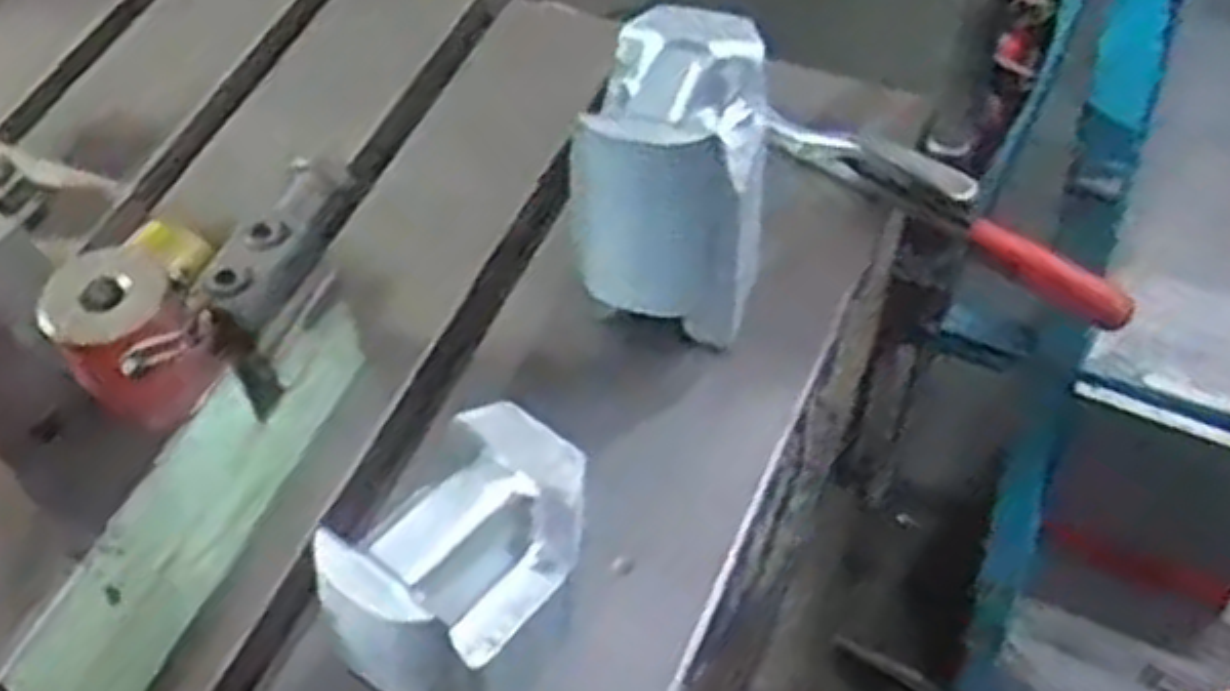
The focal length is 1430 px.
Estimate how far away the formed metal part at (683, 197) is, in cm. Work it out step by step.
Edge pixels: (679, 4), (655, 318)
Actual size parallel to the image plane ≈ 15.4 cm
Size in pixels = √((679 − 655)² + (318 − 4)²) = 315 px
Depth = focal length × actual size / size in pixels = 1430 × 15.4 / 315 = 69.9 cm
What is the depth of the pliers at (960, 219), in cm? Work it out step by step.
Edge pixels: (776, 112), (1134, 315)
Actual size parallel to the image plane ≈ 21.7 cm
Size in pixels = √((1134 − 776)² + (315 − 112)²) = 412 px
Depth = focal length × actual size / size in pixels = 1430 × 21.7 / 412 = 75.3 cm
